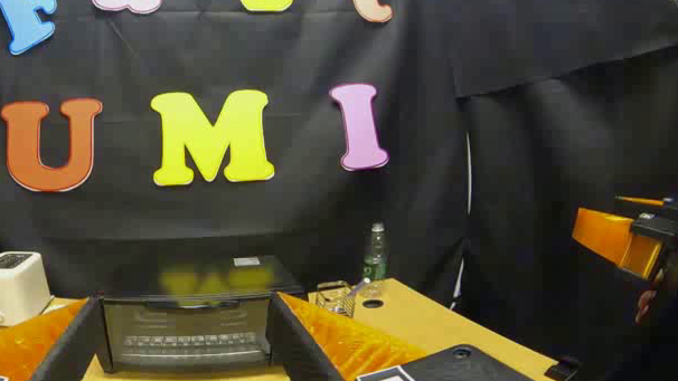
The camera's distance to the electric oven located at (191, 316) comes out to 43.0 centimetres.
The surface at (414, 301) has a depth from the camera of 78.1 centimetres.
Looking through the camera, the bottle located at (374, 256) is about 81.0 centimetres away.
